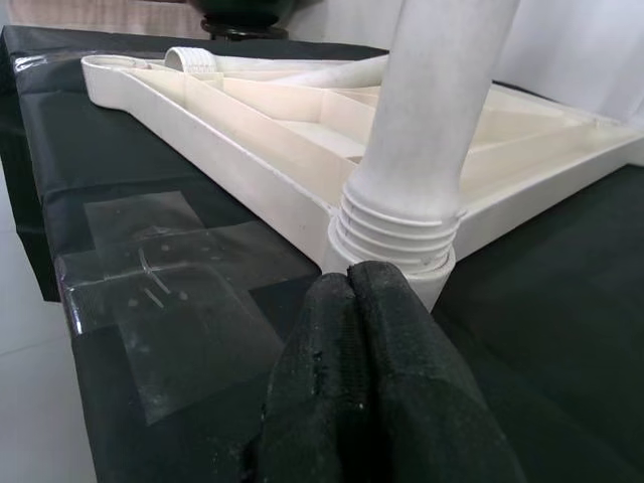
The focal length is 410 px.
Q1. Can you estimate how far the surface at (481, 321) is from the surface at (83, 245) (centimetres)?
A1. roughly 19 centimetres

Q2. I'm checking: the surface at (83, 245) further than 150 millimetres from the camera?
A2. yes

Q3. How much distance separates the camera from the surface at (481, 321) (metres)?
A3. roughly 0.19 metres

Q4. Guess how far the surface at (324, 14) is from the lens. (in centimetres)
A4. roughly 110 centimetres

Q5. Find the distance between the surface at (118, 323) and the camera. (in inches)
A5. roughly 6 inches

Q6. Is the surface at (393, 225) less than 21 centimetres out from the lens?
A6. yes

